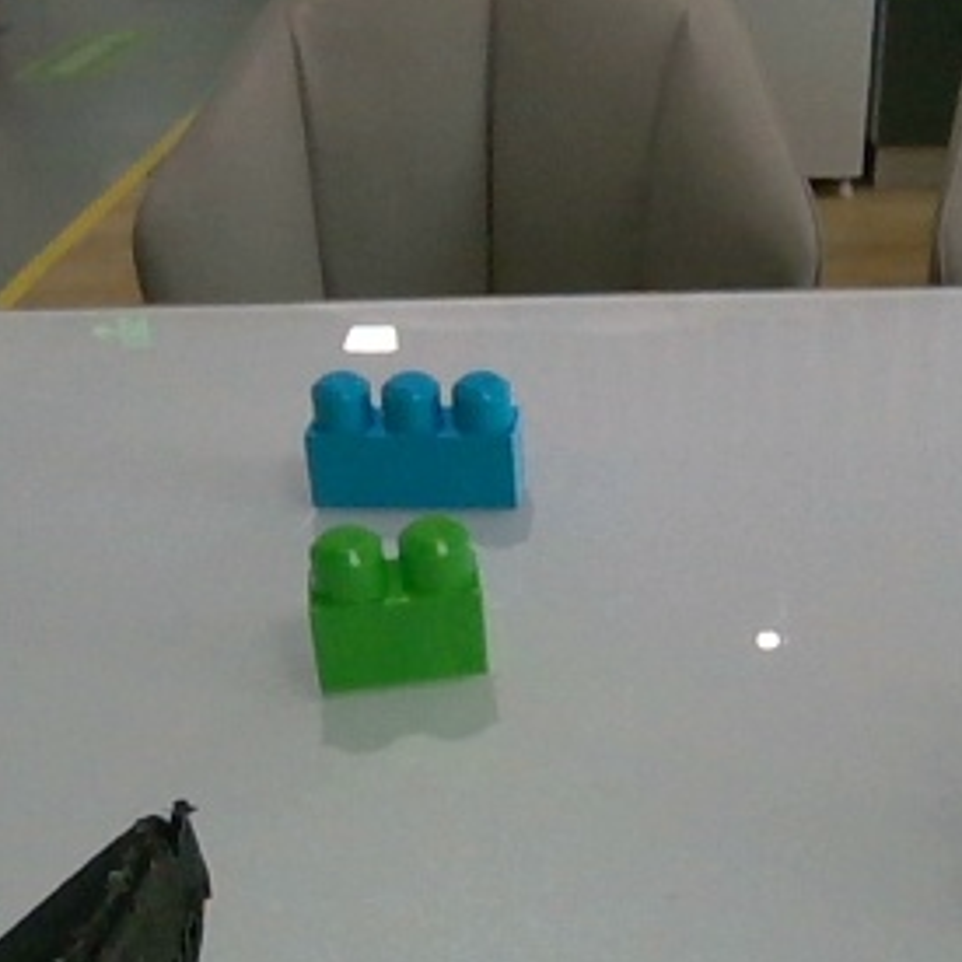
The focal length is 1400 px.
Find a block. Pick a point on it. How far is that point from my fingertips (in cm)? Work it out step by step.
Where the fingertips would meet: at (727, 794), depth ≈ 10.2 cm
Block: at (400, 453), depth ≈ 63.1 cm
Forward = object depth - fingertip depth = 63.1 - 10.2 = 52.9 cm
Right of the fingertips ≈ -10.1 cm
Down from the fingertips ≈ -4.3 cm
Distance = √(forward² + right² + down²) = √(52.9² + (-10.1)² + (-4.3)²) = 54.0 cm
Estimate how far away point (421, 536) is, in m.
0.52
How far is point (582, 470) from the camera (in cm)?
68.0
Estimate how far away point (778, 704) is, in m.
0.52
